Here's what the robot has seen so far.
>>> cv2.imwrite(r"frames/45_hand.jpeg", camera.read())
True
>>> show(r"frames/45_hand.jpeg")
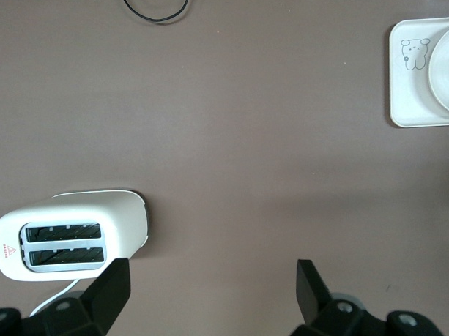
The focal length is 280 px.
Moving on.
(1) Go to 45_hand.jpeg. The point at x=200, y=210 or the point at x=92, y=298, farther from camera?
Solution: The point at x=200, y=210.
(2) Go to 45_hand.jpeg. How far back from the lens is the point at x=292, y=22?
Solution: ~23.5 inches.
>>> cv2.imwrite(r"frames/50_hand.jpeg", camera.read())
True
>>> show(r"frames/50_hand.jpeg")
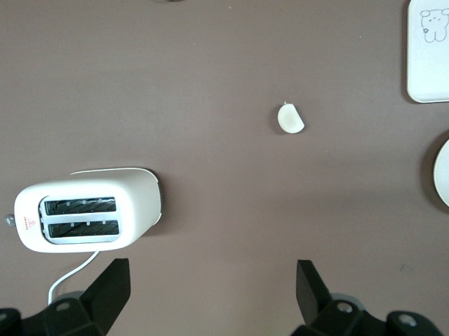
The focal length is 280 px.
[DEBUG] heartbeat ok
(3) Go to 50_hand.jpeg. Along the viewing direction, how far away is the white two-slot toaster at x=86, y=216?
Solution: ~20.4 inches.
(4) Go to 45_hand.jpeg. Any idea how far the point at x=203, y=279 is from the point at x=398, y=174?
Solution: ~19.6 inches.
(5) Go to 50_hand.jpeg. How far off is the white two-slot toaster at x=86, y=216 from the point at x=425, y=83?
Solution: ~28.5 inches.
